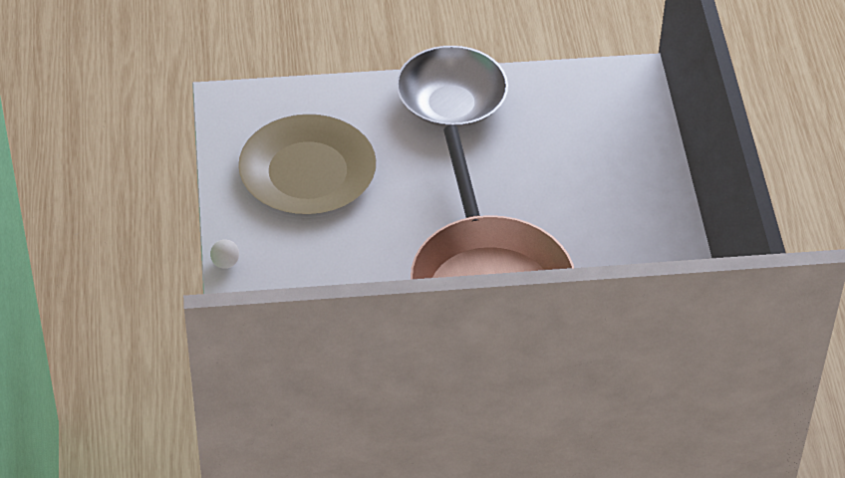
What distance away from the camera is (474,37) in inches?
192.07

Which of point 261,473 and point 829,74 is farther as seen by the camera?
point 829,74

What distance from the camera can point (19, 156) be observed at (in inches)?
181.79

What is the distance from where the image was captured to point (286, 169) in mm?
3394

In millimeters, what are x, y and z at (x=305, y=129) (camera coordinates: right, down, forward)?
(-182, -170, 3441)

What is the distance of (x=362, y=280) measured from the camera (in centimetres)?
325.5

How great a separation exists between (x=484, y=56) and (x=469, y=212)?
34.0 cm

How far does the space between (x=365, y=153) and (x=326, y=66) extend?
143.4cm

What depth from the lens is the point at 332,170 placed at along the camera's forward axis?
3.39m

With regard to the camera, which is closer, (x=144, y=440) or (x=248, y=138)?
(x=248, y=138)

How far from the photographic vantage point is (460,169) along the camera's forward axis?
332.2 centimetres

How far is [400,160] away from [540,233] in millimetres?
280

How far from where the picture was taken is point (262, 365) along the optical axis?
2650 mm

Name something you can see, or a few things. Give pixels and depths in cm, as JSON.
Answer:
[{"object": "plate", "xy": [307, 163], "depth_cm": 340.3}]

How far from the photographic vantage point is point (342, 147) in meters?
3.42

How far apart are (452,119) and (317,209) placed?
0.958ft

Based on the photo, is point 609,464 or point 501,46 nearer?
point 609,464

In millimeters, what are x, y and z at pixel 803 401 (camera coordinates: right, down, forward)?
(486, 208, 2821)
